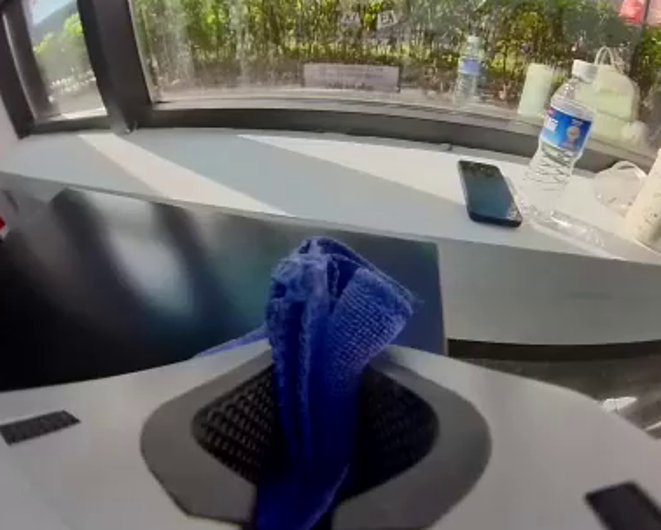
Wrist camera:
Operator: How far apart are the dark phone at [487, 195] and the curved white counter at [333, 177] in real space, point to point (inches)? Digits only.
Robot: 9.7
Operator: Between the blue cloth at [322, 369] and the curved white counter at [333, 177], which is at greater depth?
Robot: curved white counter
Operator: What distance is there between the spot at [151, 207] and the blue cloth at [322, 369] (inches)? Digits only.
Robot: 8.6
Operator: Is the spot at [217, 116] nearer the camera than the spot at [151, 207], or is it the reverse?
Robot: spot at [151, 207]
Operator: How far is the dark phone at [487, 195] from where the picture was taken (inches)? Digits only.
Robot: 14.4
